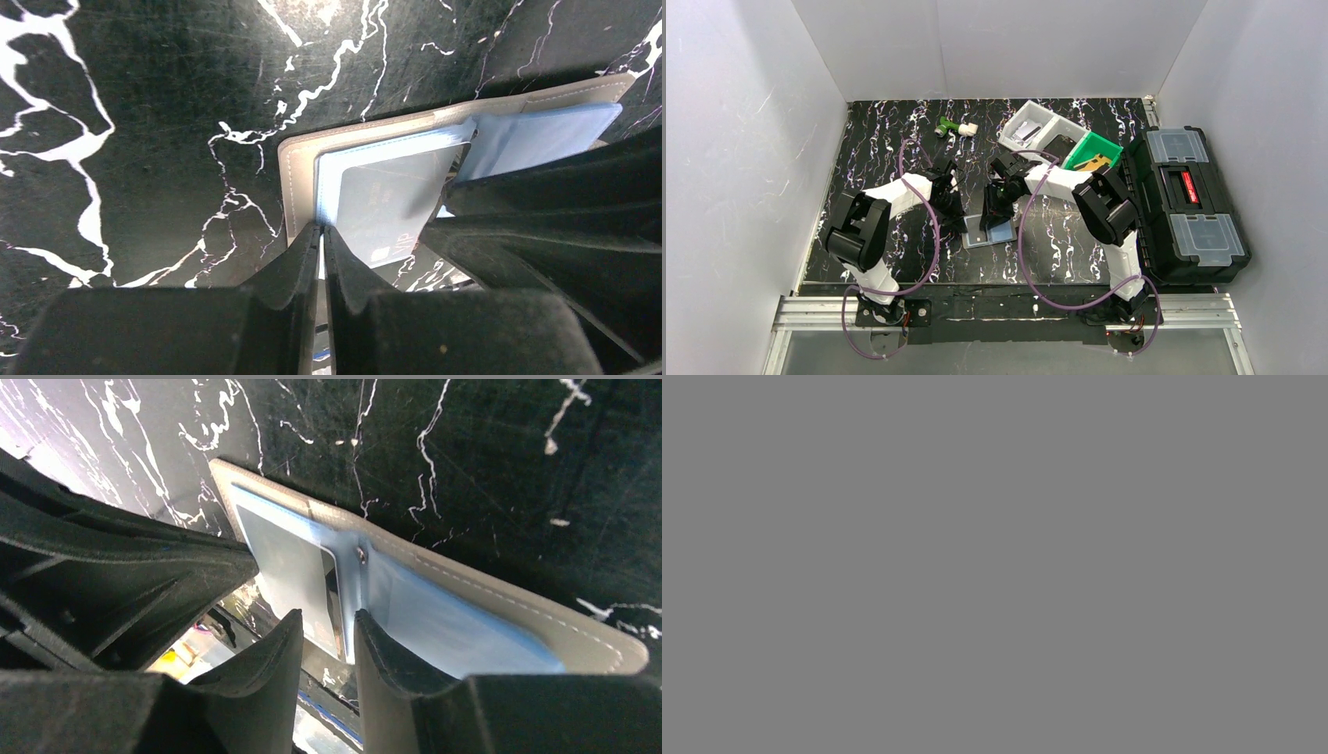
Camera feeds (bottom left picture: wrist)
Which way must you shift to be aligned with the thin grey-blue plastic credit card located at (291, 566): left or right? left
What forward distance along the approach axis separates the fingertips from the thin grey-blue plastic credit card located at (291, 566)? 24 mm
